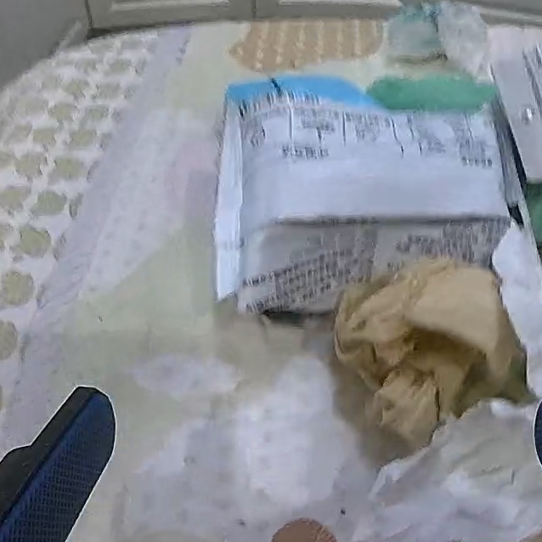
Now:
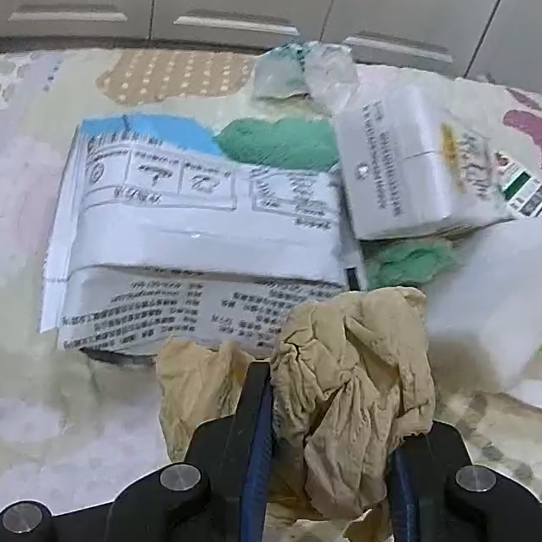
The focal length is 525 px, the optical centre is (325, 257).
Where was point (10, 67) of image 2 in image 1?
[137, 44]
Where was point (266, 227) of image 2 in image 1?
[434, 169]
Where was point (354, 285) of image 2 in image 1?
[520, 223]
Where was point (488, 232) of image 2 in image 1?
out of view
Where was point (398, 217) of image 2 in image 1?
out of view
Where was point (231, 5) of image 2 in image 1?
out of view
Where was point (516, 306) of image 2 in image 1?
out of view
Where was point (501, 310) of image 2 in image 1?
out of view
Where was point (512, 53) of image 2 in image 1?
out of view
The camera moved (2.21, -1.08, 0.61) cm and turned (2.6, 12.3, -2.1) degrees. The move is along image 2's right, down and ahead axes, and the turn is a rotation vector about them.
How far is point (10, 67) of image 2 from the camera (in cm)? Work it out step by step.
Same point in image 1: (137, 44)
Lens distortion: too large to triangulate
Estimated depth ≈ 29.9 cm
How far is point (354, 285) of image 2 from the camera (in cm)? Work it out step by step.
Same point in image 1: (520, 223)
Lens distortion: too large to triangulate
Estimated depth ≈ 20.0 cm
